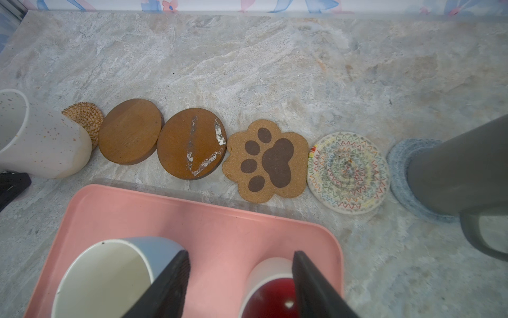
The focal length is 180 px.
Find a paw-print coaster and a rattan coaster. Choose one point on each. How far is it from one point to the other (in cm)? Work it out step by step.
Paw-print coaster: pixel (265, 164), depth ~ 26.3 cm
Rattan coaster: pixel (83, 113), depth ~ 32.4 cm
Gap in the image plane ~ 33.3 cm
Depth gap = 32.4 - 26.3 = 6.1 cm
Total distance = sqrt(gap in the image plane**2 + depth gap**2) = sqrt(33.3**2 + 6.1**2) = 33.9 cm
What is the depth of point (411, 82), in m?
0.280
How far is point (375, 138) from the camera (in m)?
0.261
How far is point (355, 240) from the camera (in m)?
0.225
